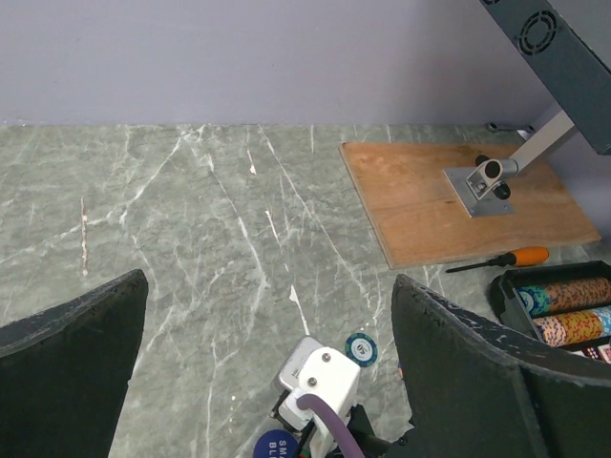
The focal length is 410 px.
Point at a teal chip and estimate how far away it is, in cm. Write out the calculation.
Location: (361, 345)
Endpoints: (349, 337), (374, 362)
Size in pixels = sqrt((374 - 349)^2 + (362 - 337)^2) = 35 px
Actual size: about 4.0 cm
Distance = focal length * actual size / size in pixels = 410 * 4.0 / 35 = 46.9 cm
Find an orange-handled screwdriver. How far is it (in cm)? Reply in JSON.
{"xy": [526, 257], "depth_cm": 61.7}
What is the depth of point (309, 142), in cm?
64.8
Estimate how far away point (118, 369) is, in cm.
12.2
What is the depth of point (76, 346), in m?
0.10
